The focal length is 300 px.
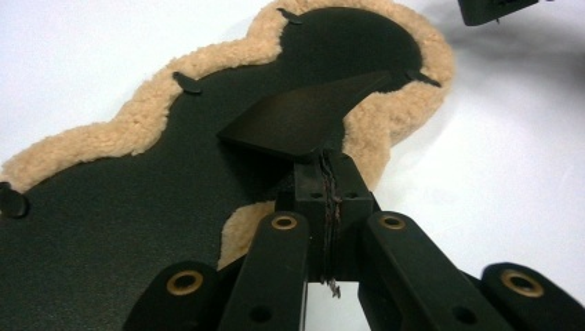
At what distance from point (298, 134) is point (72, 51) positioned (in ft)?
0.69

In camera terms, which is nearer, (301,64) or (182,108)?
(182,108)

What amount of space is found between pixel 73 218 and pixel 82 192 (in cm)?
1.2

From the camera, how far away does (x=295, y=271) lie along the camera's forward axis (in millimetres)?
56

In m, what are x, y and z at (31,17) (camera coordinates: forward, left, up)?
(0.232, 0.204, 0.116)

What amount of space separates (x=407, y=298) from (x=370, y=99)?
4.75 inches

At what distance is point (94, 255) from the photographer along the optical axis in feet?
0.37

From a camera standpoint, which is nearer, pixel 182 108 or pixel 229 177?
pixel 229 177

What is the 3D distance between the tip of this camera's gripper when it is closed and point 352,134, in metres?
0.04

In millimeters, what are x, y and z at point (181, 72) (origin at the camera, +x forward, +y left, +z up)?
(163, 61, 51)

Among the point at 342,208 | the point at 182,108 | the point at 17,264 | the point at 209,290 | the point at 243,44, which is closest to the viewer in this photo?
the point at 209,290

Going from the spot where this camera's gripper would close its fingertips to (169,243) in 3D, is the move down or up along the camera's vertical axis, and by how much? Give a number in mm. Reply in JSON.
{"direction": "down", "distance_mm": 23}

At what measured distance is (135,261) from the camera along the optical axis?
11.1 cm

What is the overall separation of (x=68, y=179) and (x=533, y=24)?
1.193ft

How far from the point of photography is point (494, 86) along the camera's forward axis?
0.706 feet

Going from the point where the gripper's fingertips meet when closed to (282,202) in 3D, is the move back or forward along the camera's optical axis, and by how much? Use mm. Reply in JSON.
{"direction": "back", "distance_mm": 25}

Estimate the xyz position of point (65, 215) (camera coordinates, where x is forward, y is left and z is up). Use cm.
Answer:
(12.0, 9.2, -2.0)

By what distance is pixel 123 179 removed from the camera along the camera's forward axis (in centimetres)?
13.0

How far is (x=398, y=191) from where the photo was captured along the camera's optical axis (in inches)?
6.42

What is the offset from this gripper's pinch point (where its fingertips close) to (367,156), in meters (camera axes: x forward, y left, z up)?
(0.025, -0.025, 0.012)

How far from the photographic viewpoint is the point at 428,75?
175 millimetres

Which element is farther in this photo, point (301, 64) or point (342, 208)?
point (301, 64)

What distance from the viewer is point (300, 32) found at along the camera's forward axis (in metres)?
0.19

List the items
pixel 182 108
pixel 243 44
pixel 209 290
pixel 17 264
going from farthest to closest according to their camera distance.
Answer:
pixel 243 44
pixel 182 108
pixel 17 264
pixel 209 290

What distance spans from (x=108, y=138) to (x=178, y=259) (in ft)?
0.22

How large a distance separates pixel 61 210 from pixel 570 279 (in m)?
0.23

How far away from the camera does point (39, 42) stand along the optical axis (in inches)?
8.51
